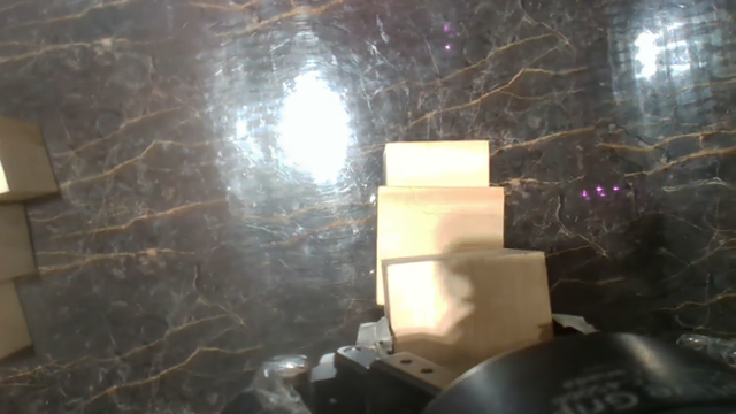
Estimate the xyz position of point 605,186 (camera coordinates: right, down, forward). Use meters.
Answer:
(0.159, -0.016, 0.361)

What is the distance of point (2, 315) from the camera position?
346 mm

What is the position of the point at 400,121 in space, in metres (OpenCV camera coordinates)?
(0.018, -0.062, 0.360)

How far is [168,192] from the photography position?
36.3 cm

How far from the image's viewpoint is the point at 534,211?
362mm

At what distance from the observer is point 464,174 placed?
304mm

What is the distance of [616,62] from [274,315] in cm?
29.4

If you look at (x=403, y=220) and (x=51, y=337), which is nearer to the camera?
(x=403, y=220)

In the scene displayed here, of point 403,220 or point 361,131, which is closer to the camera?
point 403,220

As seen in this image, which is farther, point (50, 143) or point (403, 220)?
point (50, 143)

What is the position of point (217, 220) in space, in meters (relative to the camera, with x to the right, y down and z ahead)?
(-0.110, 0.007, 0.364)

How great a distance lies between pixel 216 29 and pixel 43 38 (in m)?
0.120

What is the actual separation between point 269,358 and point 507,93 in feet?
0.814

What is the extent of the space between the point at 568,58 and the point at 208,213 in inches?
10.62

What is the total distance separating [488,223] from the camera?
24.5 centimetres

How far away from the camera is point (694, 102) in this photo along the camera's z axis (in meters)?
0.358

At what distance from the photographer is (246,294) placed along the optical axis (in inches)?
14.43

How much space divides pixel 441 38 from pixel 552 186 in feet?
0.419

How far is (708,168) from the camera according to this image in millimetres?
360

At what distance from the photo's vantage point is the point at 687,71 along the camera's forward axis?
0.357 m

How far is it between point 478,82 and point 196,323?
25.9cm
